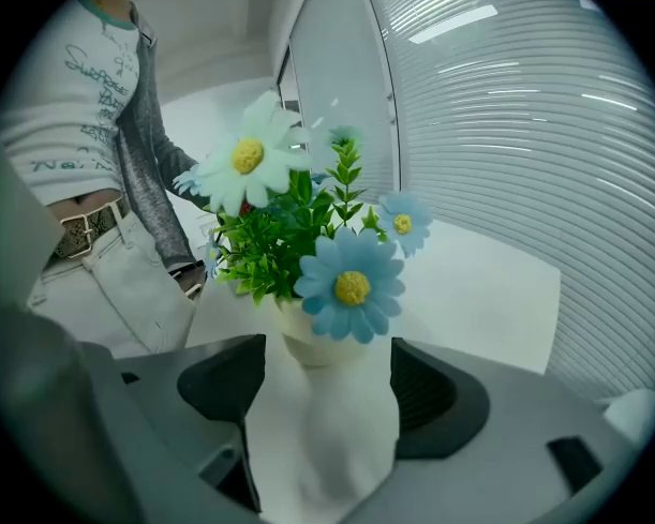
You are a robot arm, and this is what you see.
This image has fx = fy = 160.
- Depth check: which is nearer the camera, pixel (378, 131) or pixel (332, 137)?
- Pixel (332, 137).
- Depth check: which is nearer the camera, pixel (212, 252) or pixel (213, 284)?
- Pixel (212, 252).
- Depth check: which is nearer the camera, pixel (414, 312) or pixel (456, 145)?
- Pixel (414, 312).
